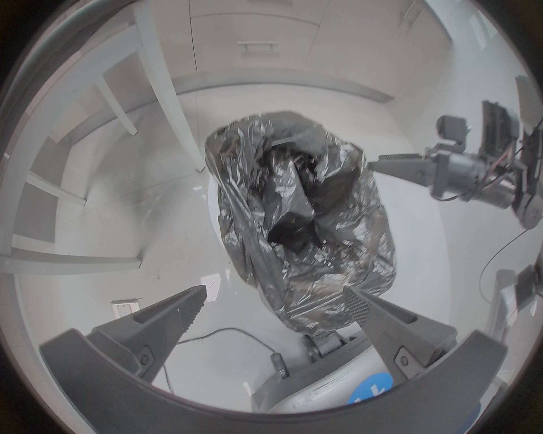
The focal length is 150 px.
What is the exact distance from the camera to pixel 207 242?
0.368m

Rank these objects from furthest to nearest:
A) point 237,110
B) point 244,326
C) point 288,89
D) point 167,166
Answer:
point 288,89 > point 237,110 > point 167,166 > point 244,326

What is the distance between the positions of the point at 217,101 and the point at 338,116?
0.554m

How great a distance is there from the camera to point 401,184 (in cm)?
58.5

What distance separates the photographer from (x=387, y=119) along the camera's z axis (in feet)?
2.373

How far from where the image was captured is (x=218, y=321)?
324mm

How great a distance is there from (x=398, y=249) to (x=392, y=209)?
0.576 feet

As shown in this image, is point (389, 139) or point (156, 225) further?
point (389, 139)

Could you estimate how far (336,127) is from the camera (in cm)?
56.6

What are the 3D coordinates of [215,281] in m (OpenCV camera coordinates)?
(-0.147, 0.167, 0.349)

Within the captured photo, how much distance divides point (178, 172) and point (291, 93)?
2.050ft

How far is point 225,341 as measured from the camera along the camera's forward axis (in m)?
0.313

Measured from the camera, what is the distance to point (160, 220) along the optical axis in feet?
1.163

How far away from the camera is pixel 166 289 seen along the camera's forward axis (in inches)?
12.45

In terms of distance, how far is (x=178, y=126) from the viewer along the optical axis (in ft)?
0.772

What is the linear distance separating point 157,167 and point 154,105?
37.0 centimetres

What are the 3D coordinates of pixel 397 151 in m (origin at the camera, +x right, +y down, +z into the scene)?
(0.740, -0.390, 0.653)

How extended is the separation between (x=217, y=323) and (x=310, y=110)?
858mm

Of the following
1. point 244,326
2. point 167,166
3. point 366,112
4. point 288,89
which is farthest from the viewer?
point 366,112

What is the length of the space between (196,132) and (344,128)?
2.059 feet

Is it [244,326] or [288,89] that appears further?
[288,89]

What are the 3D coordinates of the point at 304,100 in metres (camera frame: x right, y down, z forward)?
(0.157, -0.557, 0.575)

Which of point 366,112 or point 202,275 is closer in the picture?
point 202,275
